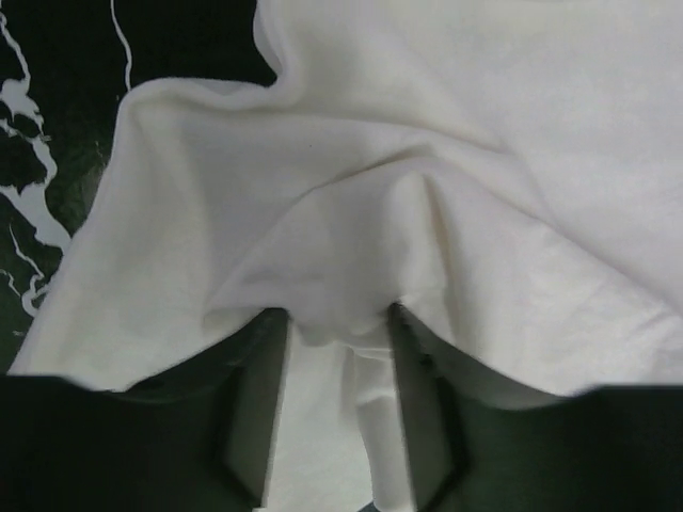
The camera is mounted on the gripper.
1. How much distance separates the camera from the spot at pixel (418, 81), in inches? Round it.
5 in
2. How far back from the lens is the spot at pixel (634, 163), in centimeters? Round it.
17 cm
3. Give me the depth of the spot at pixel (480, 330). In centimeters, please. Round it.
16 cm
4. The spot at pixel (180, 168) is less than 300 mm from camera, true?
yep
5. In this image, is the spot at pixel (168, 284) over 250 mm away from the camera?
nope
